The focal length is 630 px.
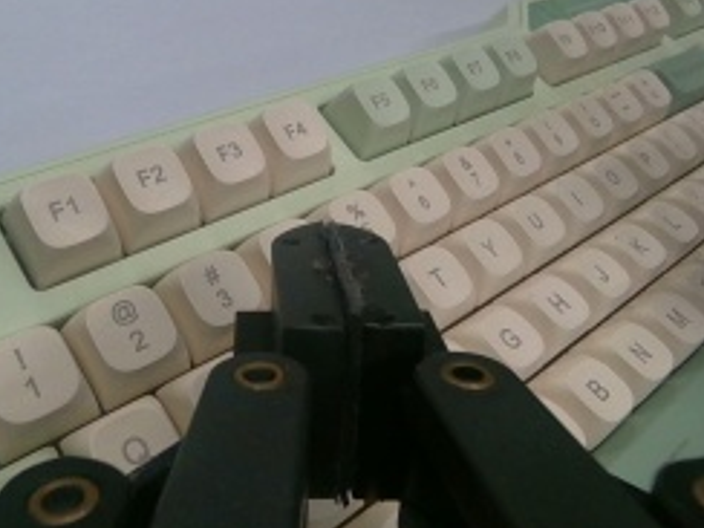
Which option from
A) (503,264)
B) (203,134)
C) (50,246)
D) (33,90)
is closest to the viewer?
(50,246)

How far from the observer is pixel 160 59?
0.20 m

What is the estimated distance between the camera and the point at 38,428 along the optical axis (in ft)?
0.30

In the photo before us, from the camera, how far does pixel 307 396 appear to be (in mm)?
67

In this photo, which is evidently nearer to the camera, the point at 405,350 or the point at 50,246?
the point at 405,350

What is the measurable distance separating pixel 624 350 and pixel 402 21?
0.17 meters

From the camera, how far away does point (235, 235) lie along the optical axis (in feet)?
0.43

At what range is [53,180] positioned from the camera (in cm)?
11.1

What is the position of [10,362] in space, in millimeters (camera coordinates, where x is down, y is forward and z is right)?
(16, 94, -55)

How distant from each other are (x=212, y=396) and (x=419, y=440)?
0.02 meters

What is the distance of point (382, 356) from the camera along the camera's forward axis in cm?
7.7

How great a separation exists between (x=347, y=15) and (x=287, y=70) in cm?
5.0

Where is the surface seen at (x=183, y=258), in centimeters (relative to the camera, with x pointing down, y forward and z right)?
(-0.1, 12.5, -3.5)

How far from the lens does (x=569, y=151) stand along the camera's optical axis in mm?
184

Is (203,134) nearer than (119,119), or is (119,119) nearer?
(203,134)

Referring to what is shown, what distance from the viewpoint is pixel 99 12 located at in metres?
0.20

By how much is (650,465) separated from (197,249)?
102 mm

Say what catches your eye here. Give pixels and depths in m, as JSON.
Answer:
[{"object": "keyboard", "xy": [543, 212], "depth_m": 0.168}]
